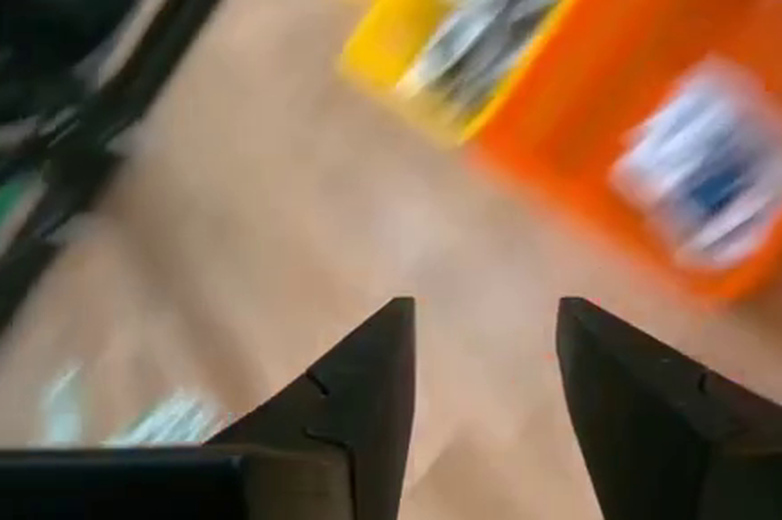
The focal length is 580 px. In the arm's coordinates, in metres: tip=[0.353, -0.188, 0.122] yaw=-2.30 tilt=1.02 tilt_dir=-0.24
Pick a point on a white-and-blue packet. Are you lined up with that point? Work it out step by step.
White-and-blue packet: at (707, 165)
Going straight down, the gripper lands at: (695, 413)
Offset right in the picture ≈ 0.026 m
Offset up in the picture ≈ 0.080 m
Picture right, in the arm's axes = (cos(yaw), sin(yaw)) = (cos(-2.30), sin(-2.30)) = (-0.666, -0.746)
Picture up, in the arm's axes = (-sin(yaw), cos(yaw)) = (0.746, -0.666)
Move = offset right · picture right + offset up · picture up = 0.026 · (-0.666, -0.746) + 0.080 · (0.746, -0.666) = (0.042, -0.073) m
Goal = tip + move = (0.353, -0.188) + (0.042, -0.073) = (0.395, -0.261) m
Length of the move = √(0.042² + (-0.073)²) = 0.084 m
Lined up (within 0.02 m)? 0.084 ≥ 0.02, so no
